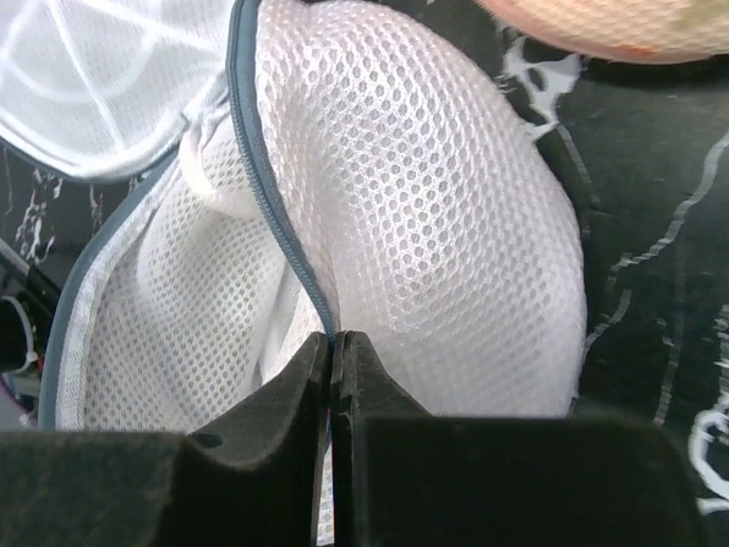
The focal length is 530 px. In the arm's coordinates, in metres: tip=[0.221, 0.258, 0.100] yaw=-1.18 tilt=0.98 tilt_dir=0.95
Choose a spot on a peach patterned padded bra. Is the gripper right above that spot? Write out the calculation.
Peach patterned padded bra: at (623, 21)
Where the gripper would land: (464, 306)
Error right in the picture ≈ 0.064 m
Error up in the picture ≈ 0.084 m
Picture right, in the arm's axes = (cos(yaw), sin(yaw)) = (cos(-1.18), sin(-1.18)) = (0.381, -0.925)
Picture up, in the arm's axes = (-sin(yaw), cos(yaw)) = (0.925, 0.381)
Move = error right × picture right + error up × picture up = 0.064 × (0.381, -0.925) + 0.084 × (0.925, 0.381) = (0.102, -0.027) m
New position = tip + move = (0.221, 0.258) + (0.102, -0.027) = (0.323, 0.231) m
Length of the move = √(0.102² + (-0.027)²) = 0.106 m
Lined up (within 0.02 m)? 0.106 ≥ 0.02, so no
